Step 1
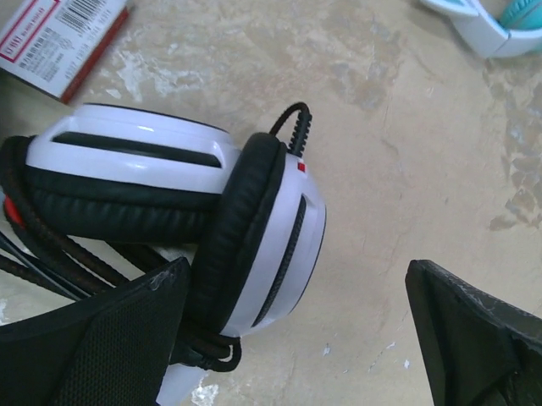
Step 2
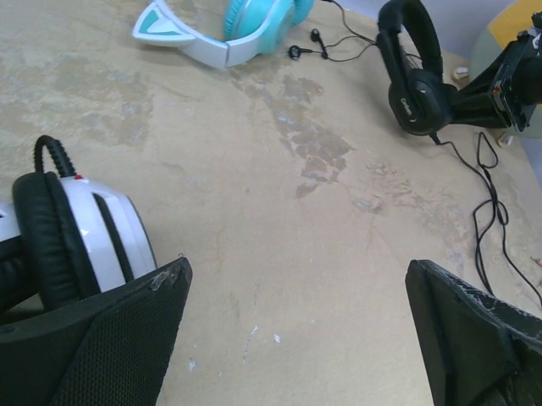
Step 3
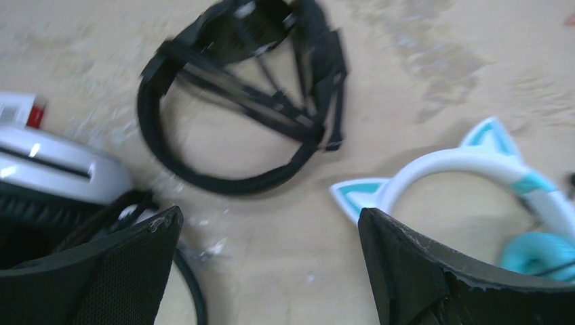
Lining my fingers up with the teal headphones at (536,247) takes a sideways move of 199 millimetres to the right.
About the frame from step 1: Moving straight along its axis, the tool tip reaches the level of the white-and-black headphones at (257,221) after 13 millimetres.
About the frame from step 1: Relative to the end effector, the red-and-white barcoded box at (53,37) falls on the left.
